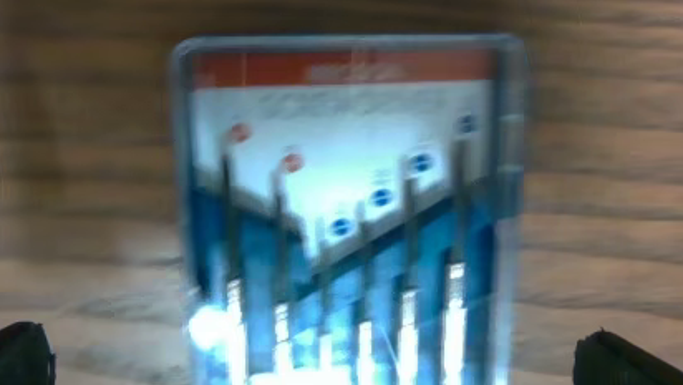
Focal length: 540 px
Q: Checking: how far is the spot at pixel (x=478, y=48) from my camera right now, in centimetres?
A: 12.0cm from the camera.
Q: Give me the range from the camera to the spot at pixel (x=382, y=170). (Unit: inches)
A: That's 4.8in.
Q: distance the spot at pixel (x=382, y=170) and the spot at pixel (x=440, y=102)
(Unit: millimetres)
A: roughly 20mm
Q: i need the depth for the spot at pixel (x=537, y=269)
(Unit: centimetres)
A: 13.7cm from the camera.
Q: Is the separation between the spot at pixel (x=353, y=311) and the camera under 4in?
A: no
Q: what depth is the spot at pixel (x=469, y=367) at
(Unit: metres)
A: Close to 0.139m.
